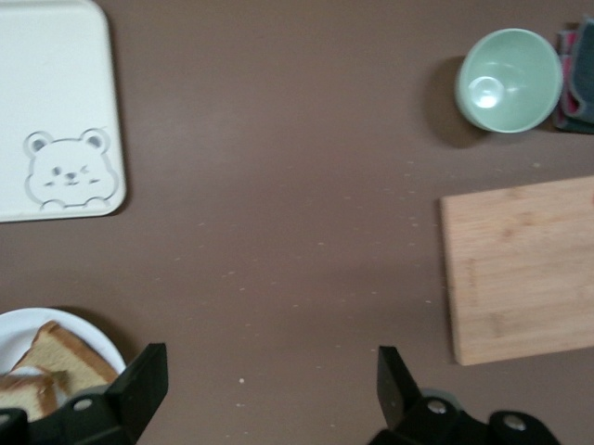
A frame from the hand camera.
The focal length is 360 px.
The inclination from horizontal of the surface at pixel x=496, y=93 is 6°.
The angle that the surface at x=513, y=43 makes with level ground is 55°.
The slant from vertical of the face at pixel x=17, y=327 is 66°.
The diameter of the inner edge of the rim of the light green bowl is 0.11 meters.
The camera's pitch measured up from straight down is 5°.
